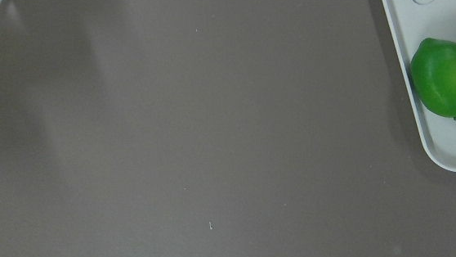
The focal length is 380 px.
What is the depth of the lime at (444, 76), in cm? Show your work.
Physical size ~ 6.1 cm
Edge pixels: (434, 113), (454, 42)
Size in the image = sqrt((454 - 434)**2 + (113 - 42)**2) = 74 px
Distance from the camera = focal length * physical size / size in the image = 380 * 6.1 / 74 = 31.3 cm
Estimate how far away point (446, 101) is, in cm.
31.0
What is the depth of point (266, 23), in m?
0.363
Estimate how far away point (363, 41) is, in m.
0.359
